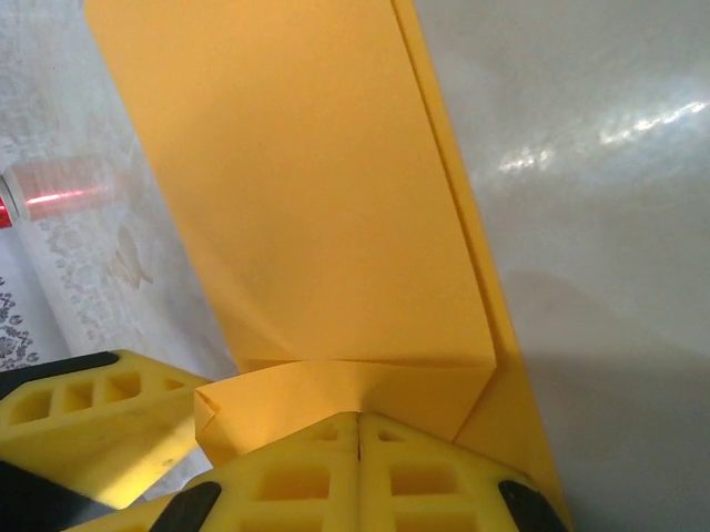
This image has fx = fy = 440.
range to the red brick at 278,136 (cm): Not in frame
